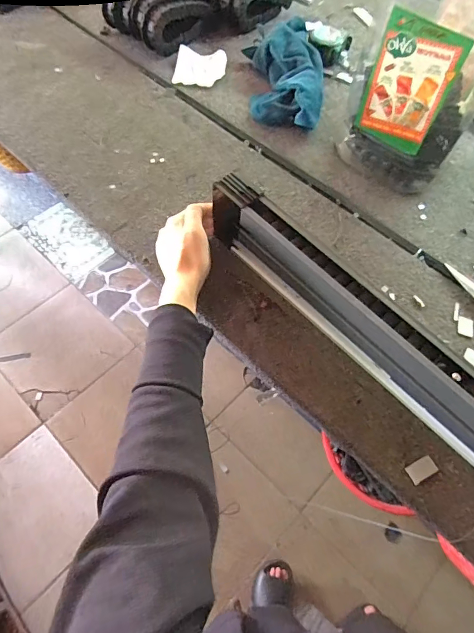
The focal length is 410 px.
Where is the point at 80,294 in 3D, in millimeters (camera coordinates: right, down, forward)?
(-611, -86, 1589)

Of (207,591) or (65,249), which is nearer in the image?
(207,591)

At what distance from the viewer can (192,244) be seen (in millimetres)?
431

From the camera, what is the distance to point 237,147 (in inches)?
23.99

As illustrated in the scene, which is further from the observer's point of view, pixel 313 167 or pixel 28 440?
pixel 28 440

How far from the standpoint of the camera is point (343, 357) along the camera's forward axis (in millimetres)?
455

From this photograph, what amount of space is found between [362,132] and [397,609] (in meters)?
1.255

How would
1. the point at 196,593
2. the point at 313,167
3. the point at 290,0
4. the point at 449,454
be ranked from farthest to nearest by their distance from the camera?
the point at 290,0 → the point at 313,167 → the point at 449,454 → the point at 196,593

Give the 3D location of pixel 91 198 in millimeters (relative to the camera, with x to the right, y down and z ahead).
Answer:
(-195, -158, 548)

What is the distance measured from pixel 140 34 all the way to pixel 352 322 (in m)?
0.607

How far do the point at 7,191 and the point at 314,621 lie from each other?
6.409 ft

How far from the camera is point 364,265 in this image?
0.524 metres

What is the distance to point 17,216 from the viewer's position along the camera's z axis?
175.4cm

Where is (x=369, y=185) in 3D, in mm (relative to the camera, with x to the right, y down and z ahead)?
(189, -186, 579)

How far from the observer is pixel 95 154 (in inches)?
23.06

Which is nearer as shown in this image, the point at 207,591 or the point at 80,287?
the point at 207,591

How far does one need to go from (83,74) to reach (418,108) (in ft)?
1.752

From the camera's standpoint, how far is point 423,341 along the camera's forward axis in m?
0.388

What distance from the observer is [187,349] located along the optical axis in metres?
0.399

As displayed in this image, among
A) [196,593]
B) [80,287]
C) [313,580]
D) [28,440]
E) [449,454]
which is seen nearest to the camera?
[196,593]

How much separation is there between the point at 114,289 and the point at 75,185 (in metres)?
1.090

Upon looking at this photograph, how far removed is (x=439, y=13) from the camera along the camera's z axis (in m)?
0.533

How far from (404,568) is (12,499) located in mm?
1175
